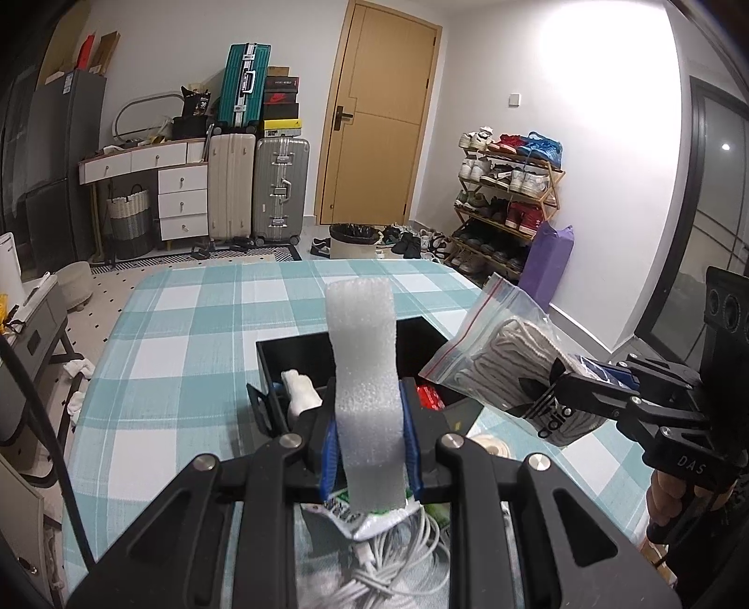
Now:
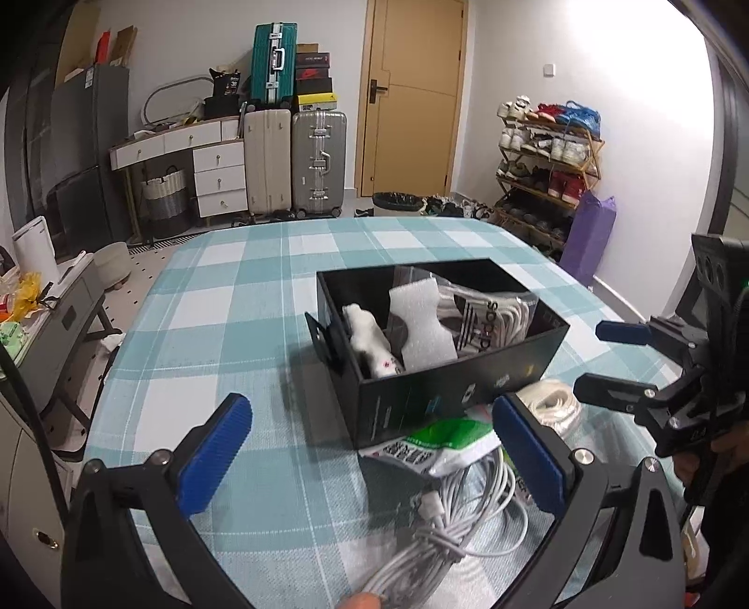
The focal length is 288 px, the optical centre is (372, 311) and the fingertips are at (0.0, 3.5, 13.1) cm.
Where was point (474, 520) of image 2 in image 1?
[400, 566]
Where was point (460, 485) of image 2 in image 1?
[390, 536]
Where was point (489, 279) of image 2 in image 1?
[422, 338]
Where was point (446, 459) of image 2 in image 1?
[370, 522]
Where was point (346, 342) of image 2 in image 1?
[282, 413]
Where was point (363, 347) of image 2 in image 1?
[301, 411]
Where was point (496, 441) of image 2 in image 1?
[414, 504]
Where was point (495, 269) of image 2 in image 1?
[428, 328]
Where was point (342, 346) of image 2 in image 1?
[278, 417]
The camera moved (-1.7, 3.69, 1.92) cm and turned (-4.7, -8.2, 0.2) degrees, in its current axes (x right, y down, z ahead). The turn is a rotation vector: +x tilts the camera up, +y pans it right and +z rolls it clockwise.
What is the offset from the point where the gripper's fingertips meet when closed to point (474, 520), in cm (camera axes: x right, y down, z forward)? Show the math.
Match in image 1: (400, 566)
Lens distortion: too large to triangulate
Depth ≈ 11.1 cm
Right of the camera ≈ 5.2 cm
Down from the camera ≈ 10.6 cm
From the fingertips = (right, down, depth) − fingertips = (5.2, 10.6, 11.1) − (0.0, 3.5, 13.1) = (5.2, 7.1, -2.0) cm
Is that point where the fingertips would close? no
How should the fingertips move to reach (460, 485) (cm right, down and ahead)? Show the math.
Match in image 1: (390, 536)
Lens distortion: too large to triangulate
Depth ≈ 15.1 cm
Right of the camera ≈ 5.5 cm
Down from the camera ≈ 10.9 cm
From the fingertips = (right, down, depth) − fingertips = (5.5, 10.9, 15.1) − (0.0, 3.5, 13.1) = (5.5, 7.4, 2.0) cm
Is that point where the fingertips would close? no
